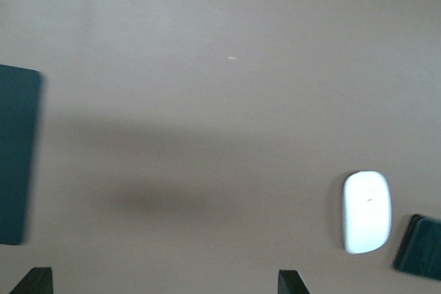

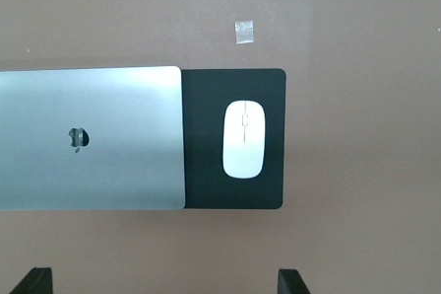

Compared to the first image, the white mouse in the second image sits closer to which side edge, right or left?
Left.

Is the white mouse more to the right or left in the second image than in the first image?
Left.

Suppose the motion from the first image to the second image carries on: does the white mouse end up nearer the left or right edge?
Left.

